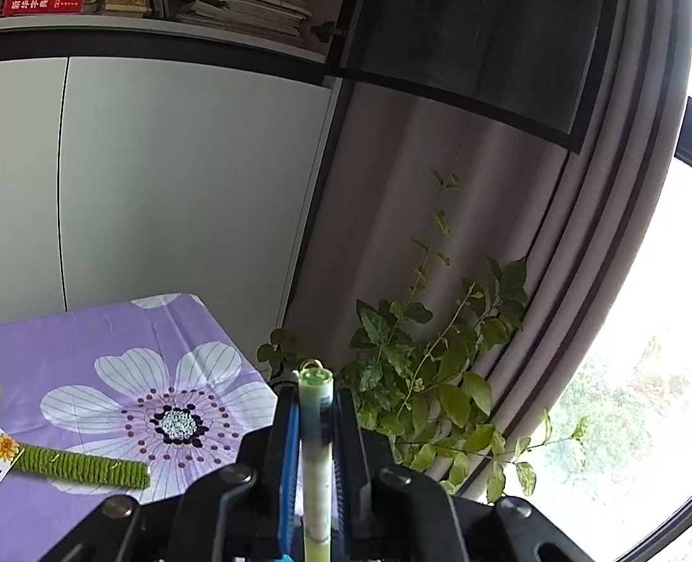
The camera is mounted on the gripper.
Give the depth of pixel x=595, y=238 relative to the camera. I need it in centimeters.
52.0 centimeters.
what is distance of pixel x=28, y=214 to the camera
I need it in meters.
0.447 meters.
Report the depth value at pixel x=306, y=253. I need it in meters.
0.988 meters.
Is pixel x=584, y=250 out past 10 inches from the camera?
Yes.
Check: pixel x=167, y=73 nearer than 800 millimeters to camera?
Yes.
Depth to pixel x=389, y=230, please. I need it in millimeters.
797 millimeters.
